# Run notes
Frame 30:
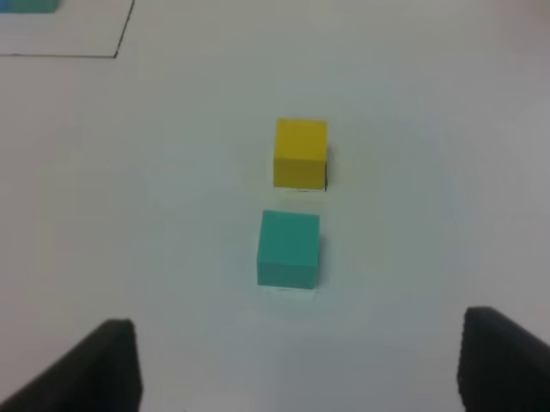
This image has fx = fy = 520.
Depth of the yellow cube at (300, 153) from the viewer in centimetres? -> 39.9 cm
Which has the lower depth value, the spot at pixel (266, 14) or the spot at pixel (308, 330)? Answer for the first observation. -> the spot at pixel (308, 330)
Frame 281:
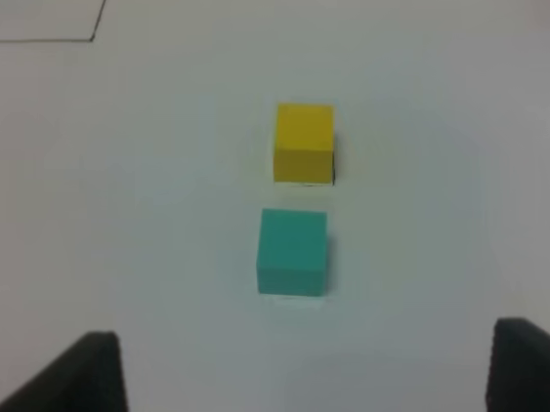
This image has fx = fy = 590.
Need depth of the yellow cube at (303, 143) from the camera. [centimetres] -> 39.9 cm
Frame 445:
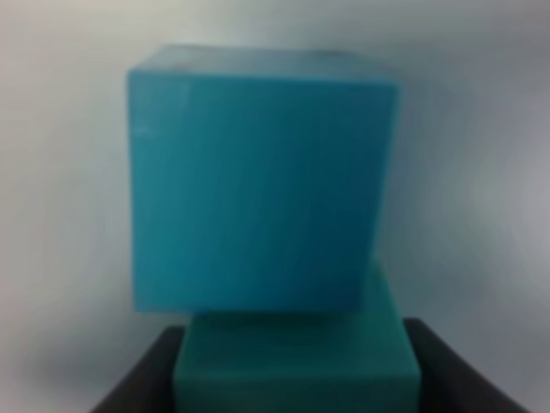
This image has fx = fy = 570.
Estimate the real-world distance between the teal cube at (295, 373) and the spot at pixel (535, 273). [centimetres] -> 7.3 cm
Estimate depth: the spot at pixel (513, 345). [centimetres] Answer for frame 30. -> 9.6 cm
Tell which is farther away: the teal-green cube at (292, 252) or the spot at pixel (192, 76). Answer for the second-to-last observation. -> the spot at pixel (192, 76)
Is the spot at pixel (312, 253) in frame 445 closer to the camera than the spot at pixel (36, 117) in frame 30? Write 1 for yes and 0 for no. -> 1
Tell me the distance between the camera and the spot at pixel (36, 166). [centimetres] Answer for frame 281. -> 43.3 cm
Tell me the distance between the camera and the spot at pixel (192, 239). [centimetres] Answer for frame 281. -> 39.9 cm
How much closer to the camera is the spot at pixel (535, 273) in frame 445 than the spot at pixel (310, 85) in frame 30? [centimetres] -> 35.2 cm
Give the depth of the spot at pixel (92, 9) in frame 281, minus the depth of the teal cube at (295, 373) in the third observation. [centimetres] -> 42.5 cm
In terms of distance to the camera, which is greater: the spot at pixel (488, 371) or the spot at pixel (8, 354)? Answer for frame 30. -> the spot at pixel (8, 354)
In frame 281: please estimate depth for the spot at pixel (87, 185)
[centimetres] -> 42.4 cm
